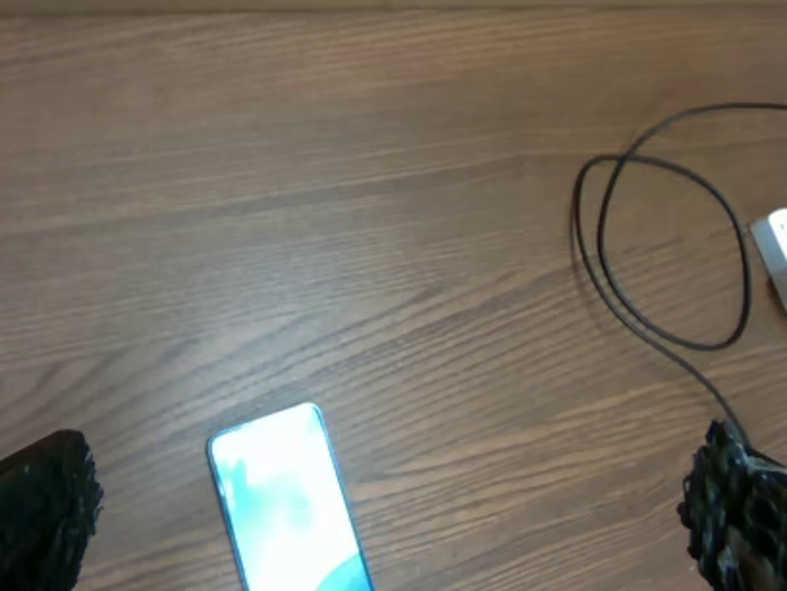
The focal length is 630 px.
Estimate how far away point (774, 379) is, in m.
0.58
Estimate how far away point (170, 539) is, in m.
0.38
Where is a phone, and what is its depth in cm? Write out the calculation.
Location: (271, 454)
Edge pixels: (229, 529), (343, 495)
Span in the image = sqrt((343 - 229)^2 + (529 - 495)^2) = 119 px
Physical span: about 7.5 cm
Distance = focal length * physical span / span in the image = 630 * 7.5 / 119 = 39.7 cm
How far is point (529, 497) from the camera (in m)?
0.47
